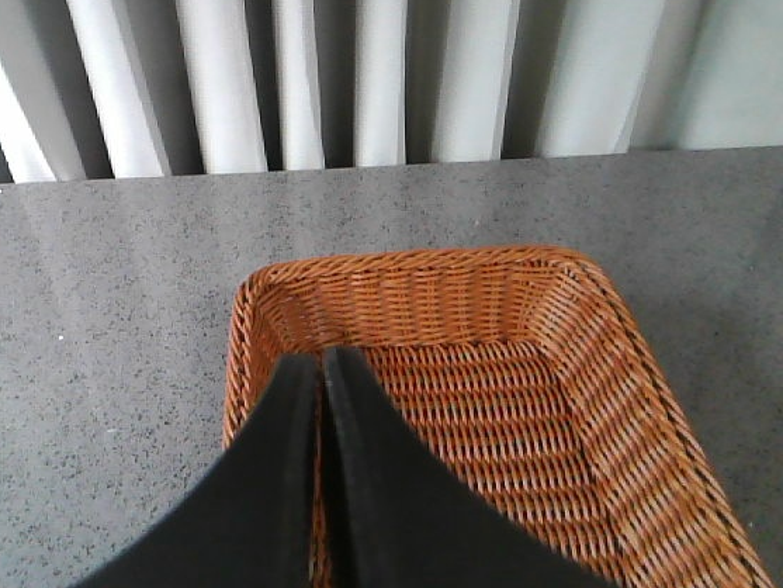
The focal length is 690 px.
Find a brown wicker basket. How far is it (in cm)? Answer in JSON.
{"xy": [509, 350], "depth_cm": 47.5}
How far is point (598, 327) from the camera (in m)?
0.436
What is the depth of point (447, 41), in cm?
60.8
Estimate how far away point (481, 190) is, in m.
0.640
